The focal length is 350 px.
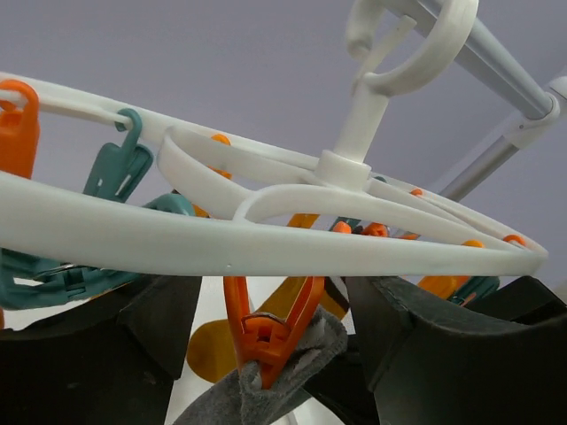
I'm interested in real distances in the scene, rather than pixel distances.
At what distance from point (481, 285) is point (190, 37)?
40.7 cm

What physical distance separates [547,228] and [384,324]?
2.498 ft

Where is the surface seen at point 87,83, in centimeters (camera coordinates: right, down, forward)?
(-24.1, -16.2, 41.6)

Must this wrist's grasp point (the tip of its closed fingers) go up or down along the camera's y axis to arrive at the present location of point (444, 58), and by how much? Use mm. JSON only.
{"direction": "up", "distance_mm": 72}

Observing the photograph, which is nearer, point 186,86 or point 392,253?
point 392,253

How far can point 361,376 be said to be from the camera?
0.153m

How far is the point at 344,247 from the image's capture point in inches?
3.96

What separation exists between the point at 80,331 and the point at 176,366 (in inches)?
2.25

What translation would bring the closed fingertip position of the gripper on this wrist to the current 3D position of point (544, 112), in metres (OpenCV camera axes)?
(0.202, -0.096, 0.111)

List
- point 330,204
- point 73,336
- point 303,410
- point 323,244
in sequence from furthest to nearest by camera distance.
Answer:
point 303,410, point 330,204, point 323,244, point 73,336

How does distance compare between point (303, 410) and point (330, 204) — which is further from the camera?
point (303, 410)

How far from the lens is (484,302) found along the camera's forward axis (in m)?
0.167

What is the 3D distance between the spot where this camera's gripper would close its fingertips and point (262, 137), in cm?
45.1

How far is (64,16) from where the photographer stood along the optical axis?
352 millimetres

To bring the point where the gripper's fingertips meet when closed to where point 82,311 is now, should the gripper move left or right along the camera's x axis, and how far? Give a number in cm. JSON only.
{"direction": "left", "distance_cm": 4.4}

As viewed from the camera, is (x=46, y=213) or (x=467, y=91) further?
(x=467, y=91)

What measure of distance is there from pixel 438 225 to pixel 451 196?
224mm

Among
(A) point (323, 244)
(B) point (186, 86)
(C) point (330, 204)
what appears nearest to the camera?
(A) point (323, 244)

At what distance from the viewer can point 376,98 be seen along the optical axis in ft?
0.453

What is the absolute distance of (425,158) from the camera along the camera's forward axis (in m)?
0.784

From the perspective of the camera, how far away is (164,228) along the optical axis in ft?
0.250

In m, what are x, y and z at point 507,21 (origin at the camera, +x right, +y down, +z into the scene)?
(0.363, -0.322, 0.563)

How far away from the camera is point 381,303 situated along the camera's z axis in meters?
0.095

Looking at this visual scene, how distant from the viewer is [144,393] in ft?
0.298

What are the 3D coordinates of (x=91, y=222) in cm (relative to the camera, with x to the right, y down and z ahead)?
(-4.0, 0.1, 7.1)

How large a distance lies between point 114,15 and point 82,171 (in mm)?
246

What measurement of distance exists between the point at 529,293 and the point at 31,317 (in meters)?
0.518
